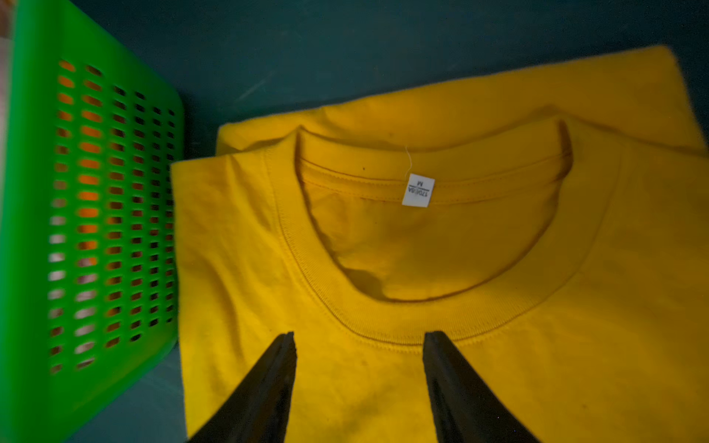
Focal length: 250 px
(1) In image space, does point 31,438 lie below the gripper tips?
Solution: Yes.
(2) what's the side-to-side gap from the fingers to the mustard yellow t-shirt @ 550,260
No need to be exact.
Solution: Seen from the wrist camera, the mustard yellow t-shirt @ 550,260 is offset from the fingertips by 4 inches right.
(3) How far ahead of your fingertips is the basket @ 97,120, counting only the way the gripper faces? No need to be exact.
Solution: Projected onto the approach axis, the distance from the fingertips to the basket @ 97,120 comes to 3 inches.
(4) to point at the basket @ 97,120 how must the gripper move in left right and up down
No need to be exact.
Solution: To aim the arm at the basket @ 97,120, jog it 5 inches left and 3 inches up.
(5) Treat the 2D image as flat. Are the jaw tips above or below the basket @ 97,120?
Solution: In the 2D image, the jaw tips are below the basket @ 97,120.
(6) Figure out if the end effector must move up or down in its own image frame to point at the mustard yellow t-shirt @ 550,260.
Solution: In the camera picture, the vertical way to aim at the mustard yellow t-shirt @ 550,260 is up.
